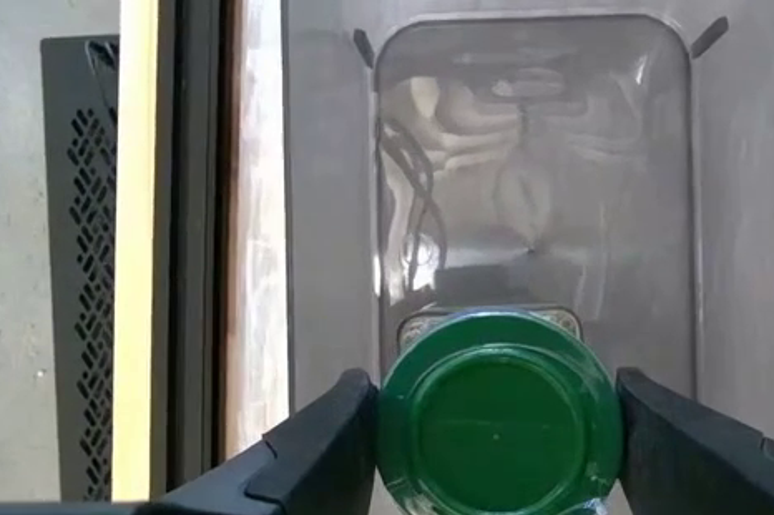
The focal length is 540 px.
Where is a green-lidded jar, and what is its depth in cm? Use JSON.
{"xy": [500, 426], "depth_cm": 9.3}
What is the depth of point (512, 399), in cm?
9.3
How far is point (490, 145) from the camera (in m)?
0.208
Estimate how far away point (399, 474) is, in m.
0.095
